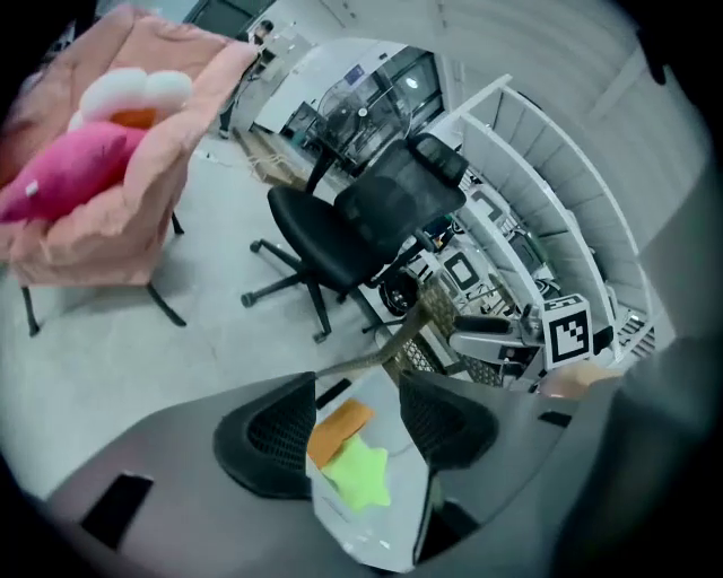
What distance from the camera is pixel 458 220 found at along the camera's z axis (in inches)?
49.84

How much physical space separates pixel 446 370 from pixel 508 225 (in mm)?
1041

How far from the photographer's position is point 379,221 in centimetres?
84.5

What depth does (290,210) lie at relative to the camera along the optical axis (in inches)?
21.17

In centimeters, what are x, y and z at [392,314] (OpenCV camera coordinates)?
(26.2, 16.5, 120.8)

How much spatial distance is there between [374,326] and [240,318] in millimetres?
822

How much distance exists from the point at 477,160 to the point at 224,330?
6.288 ft

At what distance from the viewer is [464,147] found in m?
0.96

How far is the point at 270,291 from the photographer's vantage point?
2.363ft

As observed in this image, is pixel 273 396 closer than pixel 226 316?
Yes

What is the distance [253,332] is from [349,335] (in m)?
0.56

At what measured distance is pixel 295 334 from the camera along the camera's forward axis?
2.562 feet

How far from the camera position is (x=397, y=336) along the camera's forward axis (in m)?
0.54

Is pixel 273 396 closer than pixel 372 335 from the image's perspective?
Yes

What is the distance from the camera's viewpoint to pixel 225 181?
102.7 cm

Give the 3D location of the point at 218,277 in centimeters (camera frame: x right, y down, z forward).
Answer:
(-62.0, -6.5, 65.1)

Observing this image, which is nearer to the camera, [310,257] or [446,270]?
[310,257]

